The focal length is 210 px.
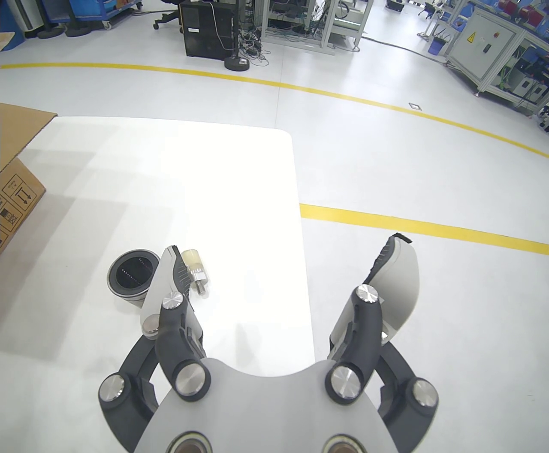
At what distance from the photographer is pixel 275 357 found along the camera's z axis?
24.0cm

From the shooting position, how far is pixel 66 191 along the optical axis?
0.325m

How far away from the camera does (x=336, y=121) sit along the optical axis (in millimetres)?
1711

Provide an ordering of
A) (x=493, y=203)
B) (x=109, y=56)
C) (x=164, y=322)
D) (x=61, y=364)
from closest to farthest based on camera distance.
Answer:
(x=164, y=322) < (x=61, y=364) < (x=493, y=203) < (x=109, y=56)

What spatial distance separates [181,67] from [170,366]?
259.6 cm

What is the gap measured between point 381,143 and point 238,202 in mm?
1764

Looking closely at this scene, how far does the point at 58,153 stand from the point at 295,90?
205.5 centimetres

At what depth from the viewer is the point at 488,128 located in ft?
7.013

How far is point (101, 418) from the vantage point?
7.56 inches

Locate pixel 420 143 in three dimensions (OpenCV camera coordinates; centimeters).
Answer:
(133.7, -78.4, 173.5)

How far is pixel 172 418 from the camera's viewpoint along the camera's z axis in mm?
54

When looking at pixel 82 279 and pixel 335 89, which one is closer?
pixel 82 279

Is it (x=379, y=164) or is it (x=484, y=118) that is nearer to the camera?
(x=379, y=164)

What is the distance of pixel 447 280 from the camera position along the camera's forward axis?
3.501ft

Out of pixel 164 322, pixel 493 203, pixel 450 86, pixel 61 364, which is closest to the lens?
pixel 164 322

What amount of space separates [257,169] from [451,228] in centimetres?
148.7

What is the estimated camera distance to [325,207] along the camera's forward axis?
47.76 inches

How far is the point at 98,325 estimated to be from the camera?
0.234 m

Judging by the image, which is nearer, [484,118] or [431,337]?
[431,337]

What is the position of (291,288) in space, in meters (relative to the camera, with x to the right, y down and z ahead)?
(0.031, 0.078, 0.285)

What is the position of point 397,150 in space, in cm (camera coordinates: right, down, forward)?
(104.8, -66.0, 162.0)

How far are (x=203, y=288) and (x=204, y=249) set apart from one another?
5.6 centimetres

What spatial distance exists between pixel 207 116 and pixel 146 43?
5.661 feet
